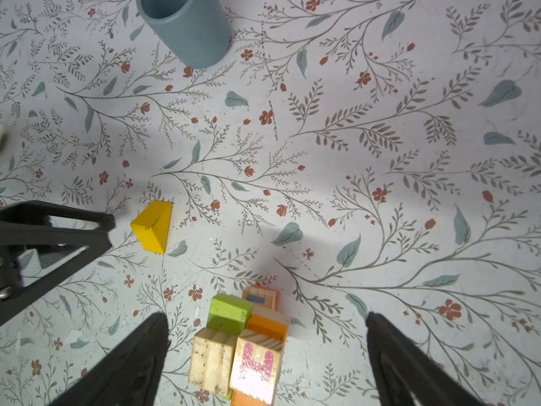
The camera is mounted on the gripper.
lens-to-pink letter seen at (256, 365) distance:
14.6 cm.
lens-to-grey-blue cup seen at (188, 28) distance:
22.2 cm.
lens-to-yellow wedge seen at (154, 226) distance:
25.0 cm.
